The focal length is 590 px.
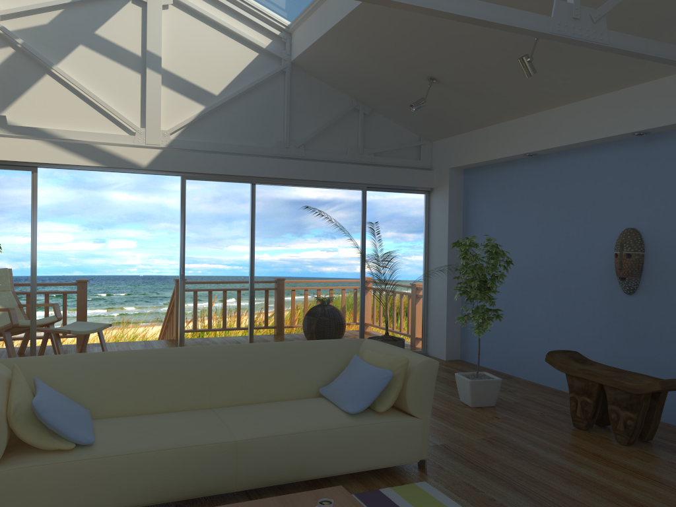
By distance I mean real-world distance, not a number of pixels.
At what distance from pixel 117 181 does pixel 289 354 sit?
9.23 meters

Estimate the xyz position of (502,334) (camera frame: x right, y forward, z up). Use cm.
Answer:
(172, 611, -84)

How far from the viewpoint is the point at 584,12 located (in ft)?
8.71

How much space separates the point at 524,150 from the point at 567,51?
132 cm

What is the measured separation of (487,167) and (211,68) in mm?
3086

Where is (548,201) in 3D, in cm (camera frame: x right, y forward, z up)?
(199, 553, 49)

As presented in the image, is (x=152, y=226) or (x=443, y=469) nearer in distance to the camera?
(x=443, y=469)

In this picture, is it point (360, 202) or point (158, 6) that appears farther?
point (360, 202)

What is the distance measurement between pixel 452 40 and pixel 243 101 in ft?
7.68

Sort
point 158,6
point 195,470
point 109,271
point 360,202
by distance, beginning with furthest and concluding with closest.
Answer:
point 109,271 > point 360,202 > point 158,6 > point 195,470

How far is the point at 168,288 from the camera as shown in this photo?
1215 centimetres

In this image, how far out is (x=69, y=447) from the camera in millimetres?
2619

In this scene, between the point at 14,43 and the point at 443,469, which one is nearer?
the point at 443,469

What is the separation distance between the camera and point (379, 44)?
5.23 m

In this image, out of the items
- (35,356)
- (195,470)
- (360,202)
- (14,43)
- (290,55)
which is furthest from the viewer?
(360,202)

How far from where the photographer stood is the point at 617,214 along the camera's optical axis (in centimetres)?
483

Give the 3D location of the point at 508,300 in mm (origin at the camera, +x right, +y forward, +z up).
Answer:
(1759, 6035, -487)

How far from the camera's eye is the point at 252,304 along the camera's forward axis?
20.2ft

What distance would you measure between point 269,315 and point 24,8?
3657mm

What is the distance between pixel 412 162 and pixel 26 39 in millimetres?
4103

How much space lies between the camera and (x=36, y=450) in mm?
2648

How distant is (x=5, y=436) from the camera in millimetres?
2524

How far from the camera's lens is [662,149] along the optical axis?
4463mm
